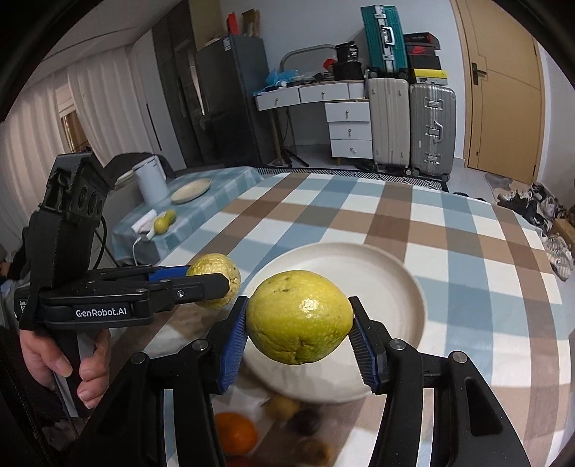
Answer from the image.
**how far away is point [425, 248] from point [408, 314]
(in inches)**
5.2 inches.

**Find the distance between point [408, 314] and the camera. (in inches)**
8.3 inches.

**Give the depth of point [425, 248] relative to the camera. (in inches)**
11.5 inches.

**From the camera, how far is point [255, 412]? (in inches)**
6.4 inches.

**Taking point [173, 318] as the reference, how far behind it is point [290, 157] in depth? (in inches)**
78.9 inches.

